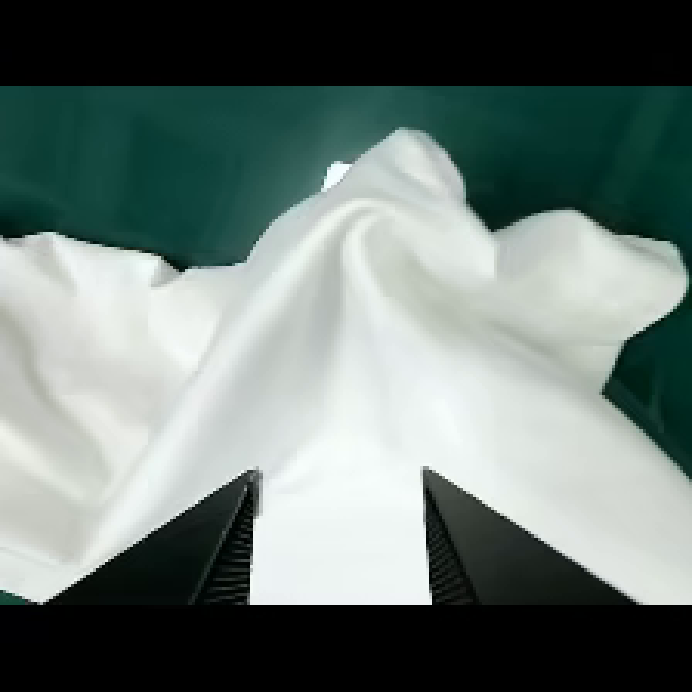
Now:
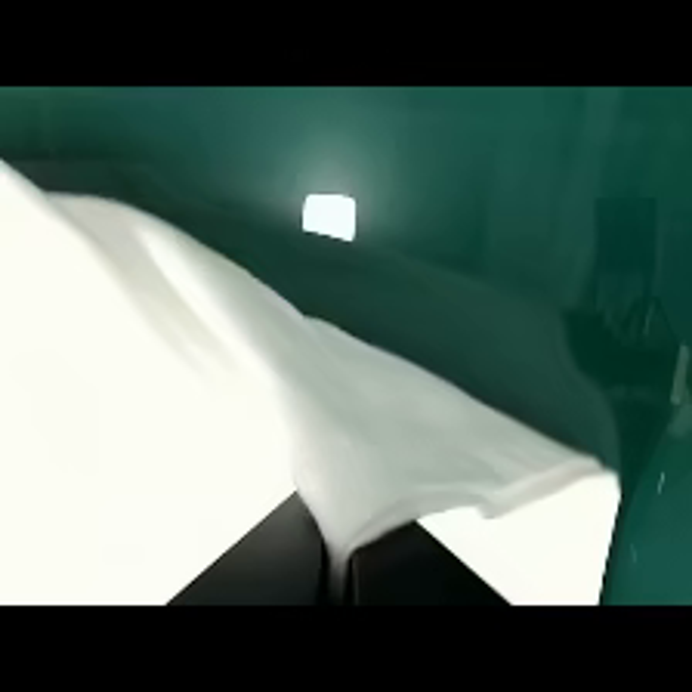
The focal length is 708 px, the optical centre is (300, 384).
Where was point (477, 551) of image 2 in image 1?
[673, 525]
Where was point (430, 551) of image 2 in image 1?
on the gripper
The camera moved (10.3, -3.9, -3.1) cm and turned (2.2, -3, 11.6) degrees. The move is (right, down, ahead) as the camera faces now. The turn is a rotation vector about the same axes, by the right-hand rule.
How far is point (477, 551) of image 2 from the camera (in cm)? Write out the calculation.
Match in image 1: (673, 525)
Lens distortion: small
With the camera's turn undone = (673, 525) rotated by (-2.2, 3, -11.6) degrees = (749, 473)
Shift in x = 749 - 477 = 272 px
Pixels from centre = 749 - 300 = 449 px
Depth = (focal length × move right - pixels from centre × move ahead) / shift = (708 × 10.3 - 449 × (-3.1)) / 272 = (7292.4 - (-1391.9)) / 272 = 8684.3 / 272 = 31.9 cm
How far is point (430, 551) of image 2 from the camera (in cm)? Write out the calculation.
Match in image 1: it moves with the camera, so can't triangulate
Depth ≈ 12.4 cm
